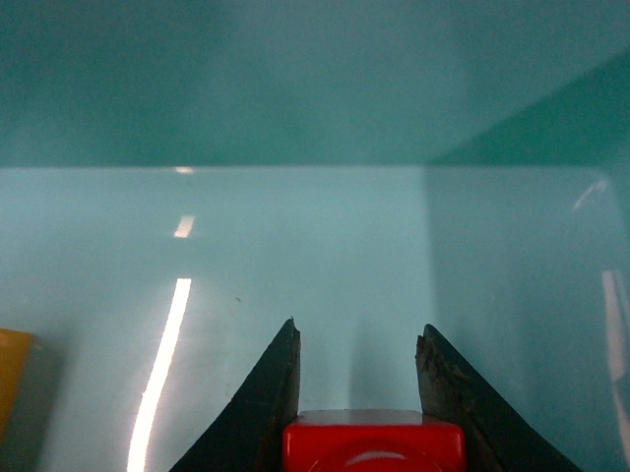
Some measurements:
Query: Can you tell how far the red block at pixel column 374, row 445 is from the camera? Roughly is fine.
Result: Roughly 6 cm.
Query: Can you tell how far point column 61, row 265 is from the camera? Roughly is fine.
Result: Roughly 16 cm.
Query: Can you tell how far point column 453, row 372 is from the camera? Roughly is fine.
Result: Roughly 8 cm.
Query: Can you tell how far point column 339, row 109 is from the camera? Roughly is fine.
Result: Roughly 13 cm.
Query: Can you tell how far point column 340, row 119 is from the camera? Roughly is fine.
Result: Roughly 14 cm.
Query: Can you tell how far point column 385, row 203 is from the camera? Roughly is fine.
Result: Roughly 16 cm.
